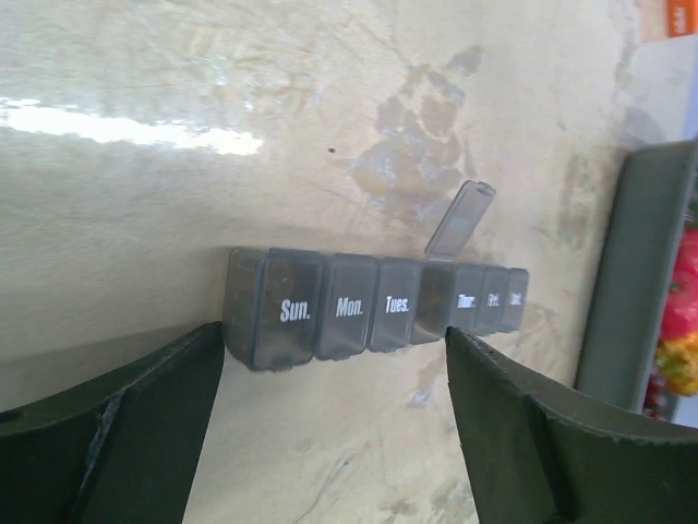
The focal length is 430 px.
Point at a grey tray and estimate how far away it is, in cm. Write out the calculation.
Pixel: (656, 185)
Edges: (600, 261), (670, 277)
Apparent size = sqrt((670 - 600)**2 + (277 - 261)**2) = 72 px
Actual size ~ 6.3 cm
Distance from the camera = focal length * actual size / apparent size = 430 * 6.3 / 72 = 37.6 cm
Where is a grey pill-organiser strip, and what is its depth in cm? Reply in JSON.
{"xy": [297, 306], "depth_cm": 14.2}
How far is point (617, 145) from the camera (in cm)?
40.9
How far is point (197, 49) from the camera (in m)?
0.131
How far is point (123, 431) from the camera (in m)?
0.083
